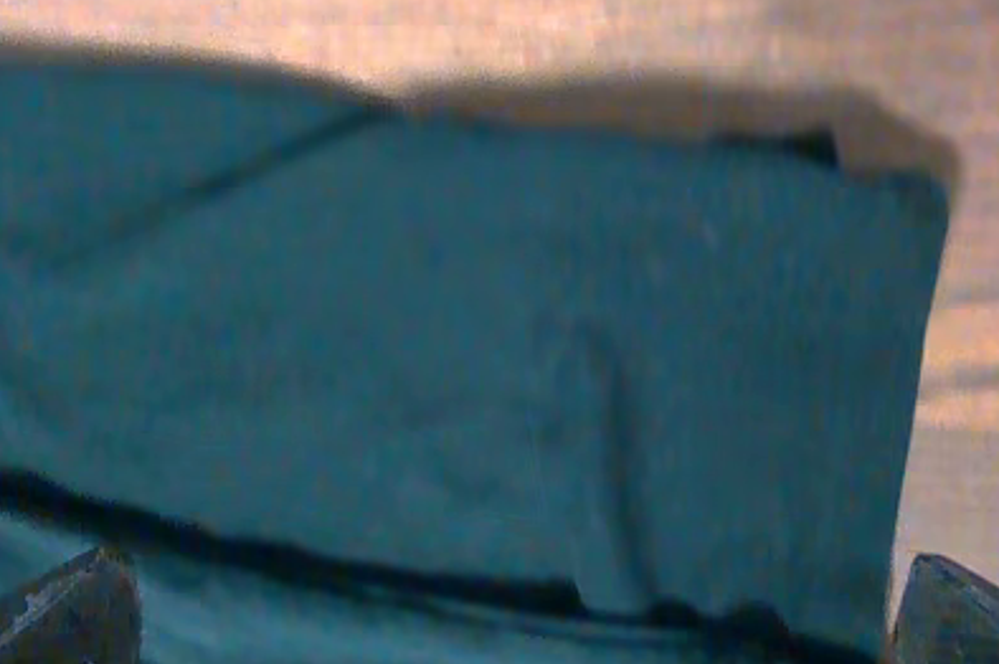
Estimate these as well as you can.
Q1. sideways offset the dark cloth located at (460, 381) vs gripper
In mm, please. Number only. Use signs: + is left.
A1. +20

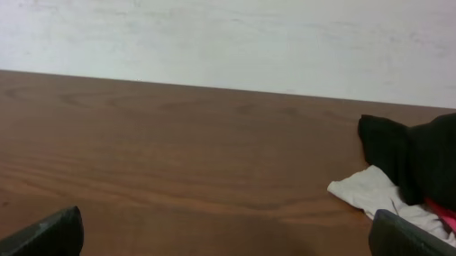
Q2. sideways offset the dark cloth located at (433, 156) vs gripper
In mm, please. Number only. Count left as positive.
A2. -224

